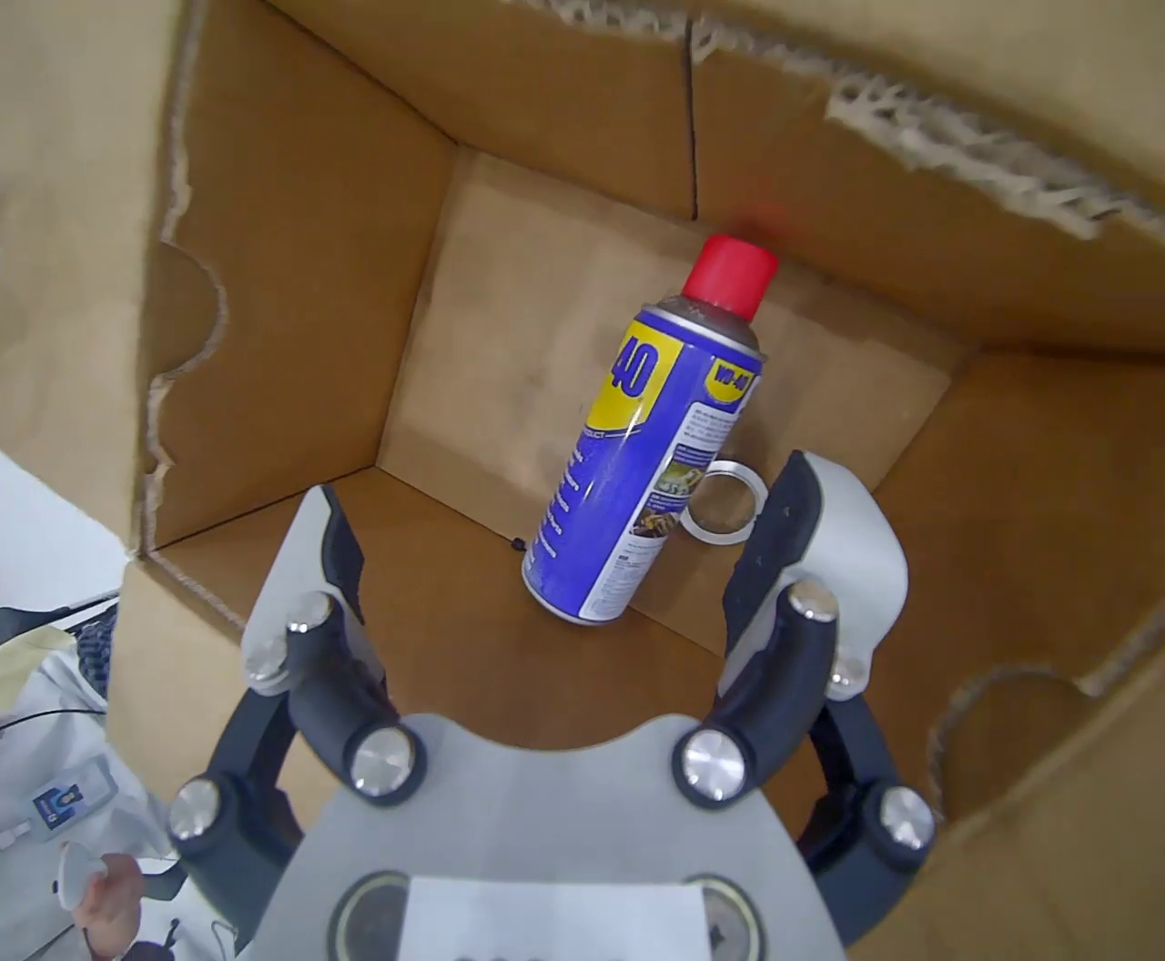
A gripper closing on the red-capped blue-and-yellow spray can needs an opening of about 61mm.
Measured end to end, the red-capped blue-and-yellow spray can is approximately 190mm.
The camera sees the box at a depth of 191mm.
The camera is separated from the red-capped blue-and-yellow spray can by 192mm.
